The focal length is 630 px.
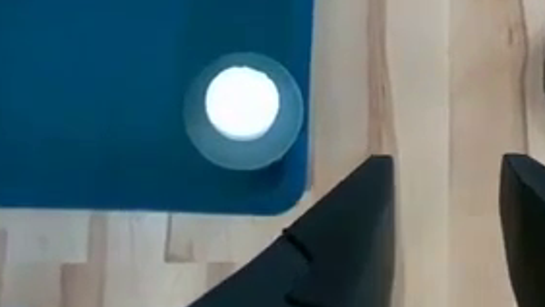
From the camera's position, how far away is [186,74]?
1.345 feet

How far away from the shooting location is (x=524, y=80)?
411 millimetres

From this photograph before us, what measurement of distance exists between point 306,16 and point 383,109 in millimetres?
80

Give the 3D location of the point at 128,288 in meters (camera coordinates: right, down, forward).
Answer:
(-0.082, 0.078, 0.405)

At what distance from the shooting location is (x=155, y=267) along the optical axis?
0.405 m

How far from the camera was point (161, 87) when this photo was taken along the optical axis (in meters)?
0.409

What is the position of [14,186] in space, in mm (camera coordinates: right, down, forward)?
(-146, 17, 405)

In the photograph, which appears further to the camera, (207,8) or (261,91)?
(207,8)

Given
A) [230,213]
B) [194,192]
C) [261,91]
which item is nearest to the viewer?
[261,91]

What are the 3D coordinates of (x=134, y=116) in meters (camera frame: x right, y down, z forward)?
(-0.082, -0.024, 0.409)

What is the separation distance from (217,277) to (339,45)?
0.536ft

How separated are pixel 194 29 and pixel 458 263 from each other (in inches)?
8.96

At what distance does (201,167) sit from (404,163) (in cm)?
12.8

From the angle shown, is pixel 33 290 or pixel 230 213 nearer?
pixel 230 213

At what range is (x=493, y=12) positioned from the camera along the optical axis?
1.356 feet

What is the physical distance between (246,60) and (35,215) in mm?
199

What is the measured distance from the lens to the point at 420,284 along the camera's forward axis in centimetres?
40.5

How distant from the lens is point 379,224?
8.2 cm

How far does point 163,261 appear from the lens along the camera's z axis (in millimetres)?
405

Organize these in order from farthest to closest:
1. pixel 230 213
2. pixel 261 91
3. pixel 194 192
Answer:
pixel 194 192 → pixel 230 213 → pixel 261 91

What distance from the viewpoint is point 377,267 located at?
0.272 feet

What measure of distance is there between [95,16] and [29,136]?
0.266 feet
